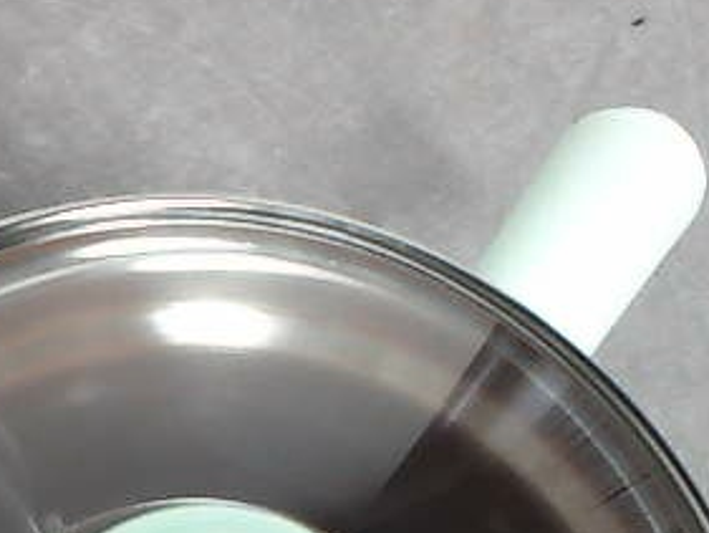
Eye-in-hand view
| the spot at (x=455, y=180) rearward offset from the spot at (x=528, y=476) (cm) | 21.2 |
| the spot at (x=367, y=112) rearward offset from the spot at (x=470, y=349) (cm) | 21.4 |
| the spot at (x=296, y=142) rearward offset from the spot at (x=447, y=271) (cm) | 20.1 |
| the spot at (x=112, y=481) distance from lens (cm) | 16.9 |
| measured distance the spot at (x=470, y=349) to the spot at (x=367, y=112) (cm) | 22.4 |
